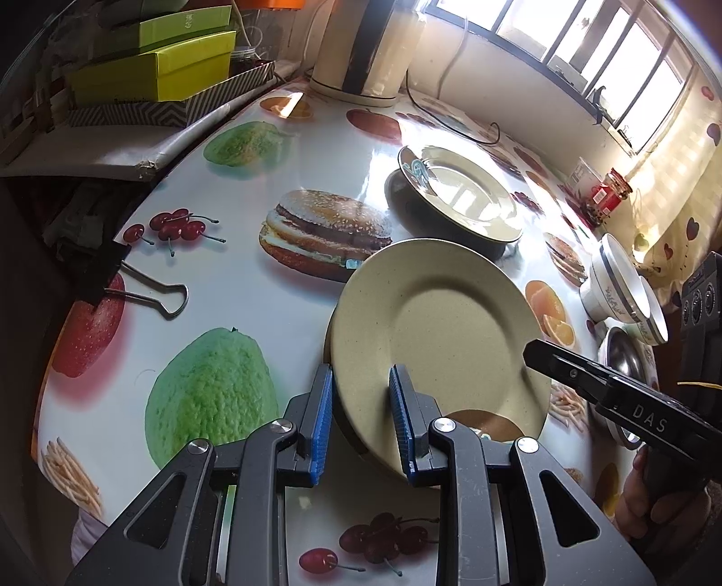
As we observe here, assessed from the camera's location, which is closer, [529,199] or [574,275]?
[574,275]

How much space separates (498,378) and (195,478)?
0.161m

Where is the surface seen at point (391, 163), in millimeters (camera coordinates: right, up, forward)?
(33, 144, 261)

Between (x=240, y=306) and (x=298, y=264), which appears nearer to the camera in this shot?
(x=240, y=306)

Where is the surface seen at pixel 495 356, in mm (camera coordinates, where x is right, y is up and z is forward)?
(86, -34, 157)

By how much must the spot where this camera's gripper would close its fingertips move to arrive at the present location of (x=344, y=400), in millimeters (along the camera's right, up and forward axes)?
(-6, -6, -19)

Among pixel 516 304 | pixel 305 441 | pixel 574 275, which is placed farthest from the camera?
pixel 574 275

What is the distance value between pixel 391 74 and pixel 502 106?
351mm

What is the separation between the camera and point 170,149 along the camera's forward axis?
207 mm

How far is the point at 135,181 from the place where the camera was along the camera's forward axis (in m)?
0.190

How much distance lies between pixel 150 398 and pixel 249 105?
343 millimetres

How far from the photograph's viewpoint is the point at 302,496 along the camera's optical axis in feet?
0.360

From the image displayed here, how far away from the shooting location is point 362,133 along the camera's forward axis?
0.280m

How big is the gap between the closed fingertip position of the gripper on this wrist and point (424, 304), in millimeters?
58

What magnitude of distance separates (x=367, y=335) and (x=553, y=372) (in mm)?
111

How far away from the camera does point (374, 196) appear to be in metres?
0.225

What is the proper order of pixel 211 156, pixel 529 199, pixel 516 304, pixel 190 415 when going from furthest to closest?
pixel 529 199 > pixel 211 156 > pixel 516 304 > pixel 190 415

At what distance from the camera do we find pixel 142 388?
11.0 centimetres

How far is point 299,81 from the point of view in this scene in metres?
0.347

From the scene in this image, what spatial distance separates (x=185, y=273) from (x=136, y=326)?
46 mm

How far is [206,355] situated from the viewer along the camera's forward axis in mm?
131

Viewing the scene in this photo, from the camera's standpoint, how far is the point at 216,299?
0.485 ft

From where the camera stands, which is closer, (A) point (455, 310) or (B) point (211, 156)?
(A) point (455, 310)

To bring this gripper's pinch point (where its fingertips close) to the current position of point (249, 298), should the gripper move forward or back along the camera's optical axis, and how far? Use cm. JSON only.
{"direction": "forward", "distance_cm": 2.3}

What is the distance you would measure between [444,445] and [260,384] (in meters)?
0.098

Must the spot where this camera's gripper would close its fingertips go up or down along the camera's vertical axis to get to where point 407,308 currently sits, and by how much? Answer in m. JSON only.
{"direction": "up", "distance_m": 0.031}

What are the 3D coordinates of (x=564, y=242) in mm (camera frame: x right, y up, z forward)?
(294, 86, 309)
